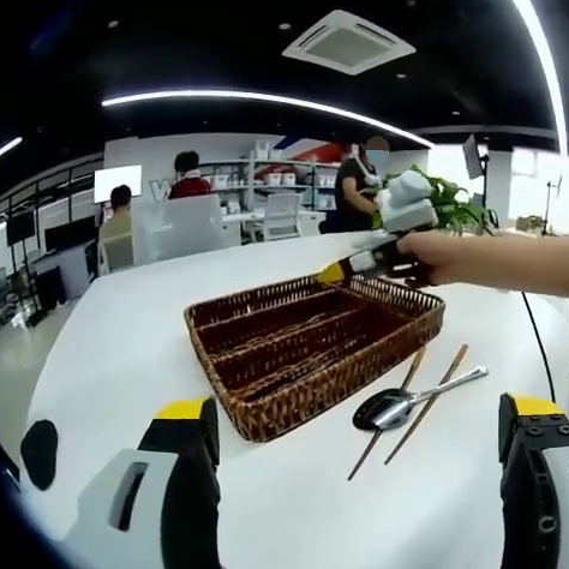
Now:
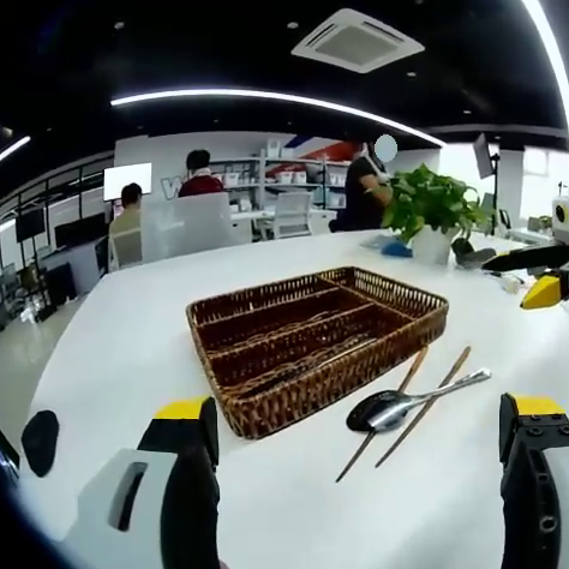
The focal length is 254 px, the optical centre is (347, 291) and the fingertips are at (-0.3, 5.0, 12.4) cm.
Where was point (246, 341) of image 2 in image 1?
[246, 344]
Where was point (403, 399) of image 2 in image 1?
[406, 397]
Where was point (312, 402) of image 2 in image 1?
[318, 403]
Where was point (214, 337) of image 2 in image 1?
[214, 341]
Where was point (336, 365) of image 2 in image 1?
[341, 365]
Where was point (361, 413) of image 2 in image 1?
[366, 412]
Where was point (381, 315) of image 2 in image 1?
[378, 315]
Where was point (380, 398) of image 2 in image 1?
[383, 397]
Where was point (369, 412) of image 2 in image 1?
[373, 411]
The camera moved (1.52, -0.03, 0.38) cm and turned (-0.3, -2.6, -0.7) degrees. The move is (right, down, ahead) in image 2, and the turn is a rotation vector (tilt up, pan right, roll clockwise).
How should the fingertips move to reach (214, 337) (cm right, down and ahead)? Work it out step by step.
Match in image 1: (214, 341)
Lens distortion: large, but it mostly cancels out here
Corrected for the turn = (214, 341) rotated by (0.3, 2.6, 0.7) degrees = (228, 337)
Shift in x = 228 − 214 = 14 px
Pixels from centre = 228 − 347 = -119 px
Depth = (focal length × move right − pixels from centre × move ahead) / shift = (254 × 1.52 − (-119) × 0.38) / 14 = (386.08 − (-45.22)) / 14 = 431.3 / 14 = 30.8 cm
Right of the camera ≈ -18.2 cm
Down from the camera ≈ 6.3 cm
From the fingertips = (right, down, depth) − fingertips = (-18.2, 6.3, 30.8) − (-0.3, 5.0, 12.4) = (-17.9, 1.3, 18.4) cm
Is that point where the fingertips would close? no
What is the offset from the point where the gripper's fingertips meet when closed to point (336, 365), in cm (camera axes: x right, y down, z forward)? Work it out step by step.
Match in image 1: (341, 365)
Lens distortion: small
Corrected for the turn = (341, 365) rotated by (0.3, 2.6, 0.7) degrees = (352, 364)
Shift in x = 352 − 336 = 16 px
Pixels from centre = 352 − 347 = 5 px
Depth = (focal length × move right − pixels from centre × move ahead) / shift = (254 × 1.52 − 5 × 0.38) / 16 = (386.08 − 1.9) / 16 = 384.18 / 16 = 24.0 cm
Right of the camera ≈ -1.1 cm
Down from the camera ≈ 7.2 cm
From the fingertips = (right, down, depth) − fingertips = (-1.1, 7.2, 24.0) − (-0.3, 5.0, 12.4) = (-0.8, 2.2, 11.6) cm
Is that point where the fingertips would close? no
